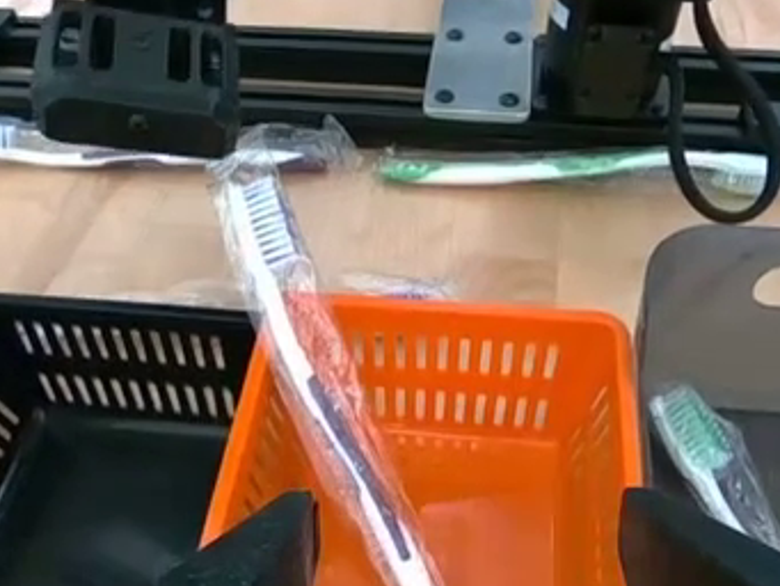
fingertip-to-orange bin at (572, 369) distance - 5 inches
